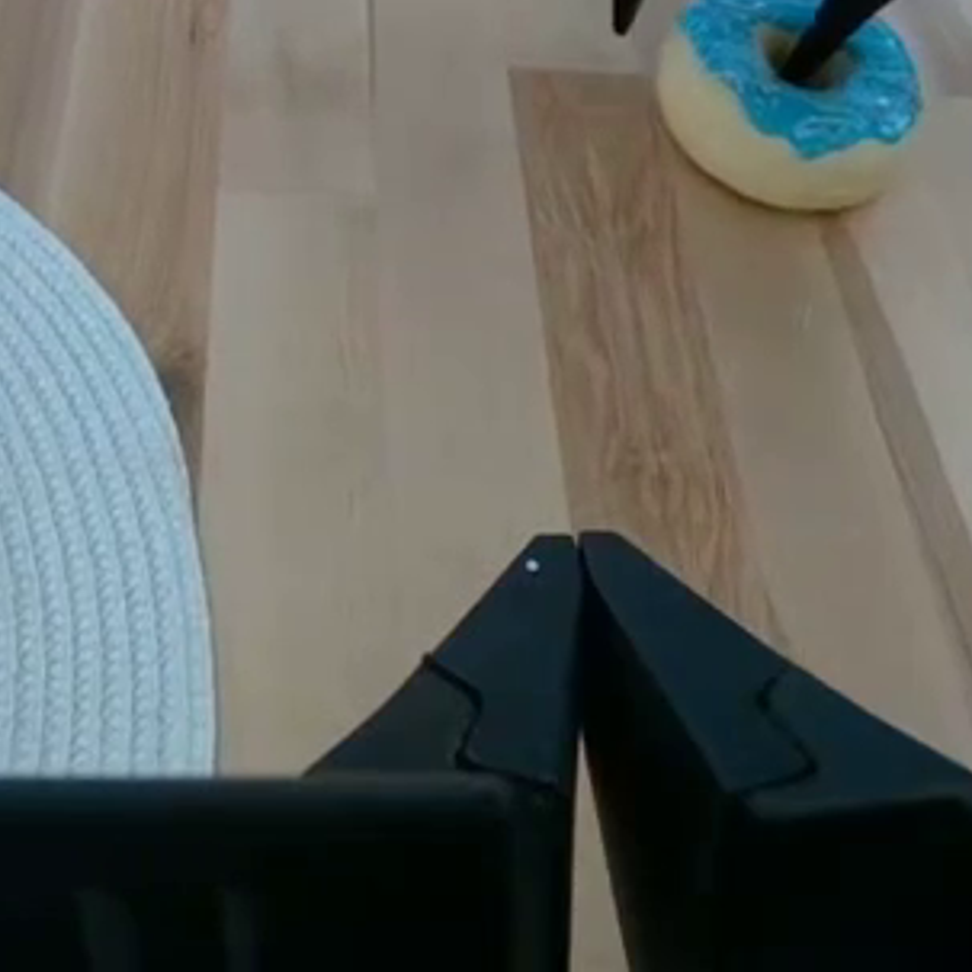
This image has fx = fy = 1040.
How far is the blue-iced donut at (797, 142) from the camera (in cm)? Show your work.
Physical size ≈ 7.6 cm
Edges: (681, 23), (896, 163)
Size in the image = √((896 - 681)² + (163 - 23)²) = 257 px
Distance = focal length · physical size / size in the image = 1040 · 7.6 / 257 = 30.8 cm
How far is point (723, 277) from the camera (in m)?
0.298
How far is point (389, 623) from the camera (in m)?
0.231
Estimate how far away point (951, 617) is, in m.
0.254
